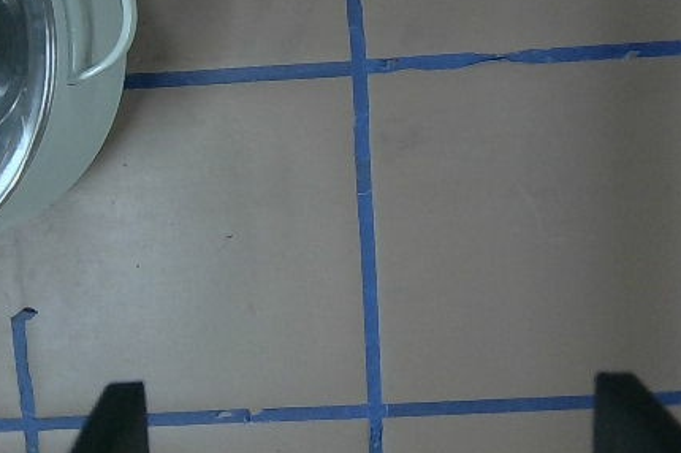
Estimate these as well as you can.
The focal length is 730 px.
Exercise: find the lateral displacement from the fingertips to the pot near (x=73, y=144).
A. 0.145 meters right
B. 0.145 meters left
B
If we only count the gripper's forward direction, how far is the pot near (x=73, y=144) from the fingertips?
A. 0.425 meters
B. 0.251 meters
B
